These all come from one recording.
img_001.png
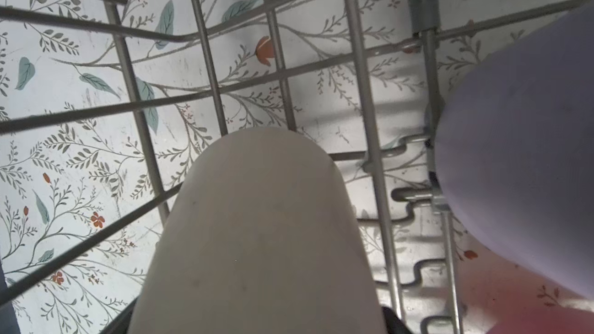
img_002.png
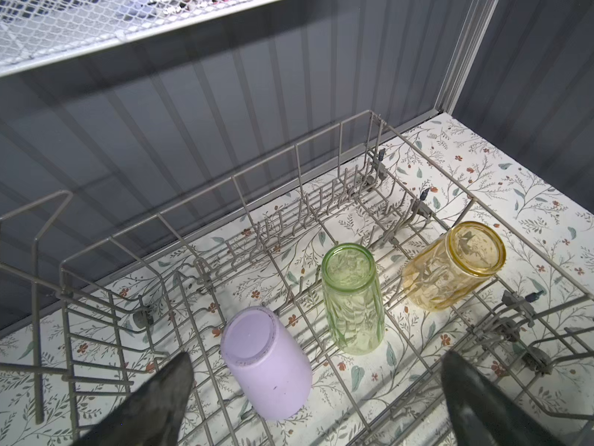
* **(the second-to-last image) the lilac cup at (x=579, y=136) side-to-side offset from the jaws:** Right 5.6 cm
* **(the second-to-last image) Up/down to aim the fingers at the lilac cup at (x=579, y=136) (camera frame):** Up
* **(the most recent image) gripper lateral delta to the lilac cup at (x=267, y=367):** Left 4.6 cm
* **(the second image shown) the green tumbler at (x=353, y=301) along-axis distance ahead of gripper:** 13.8 cm
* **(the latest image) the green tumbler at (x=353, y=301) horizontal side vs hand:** Right
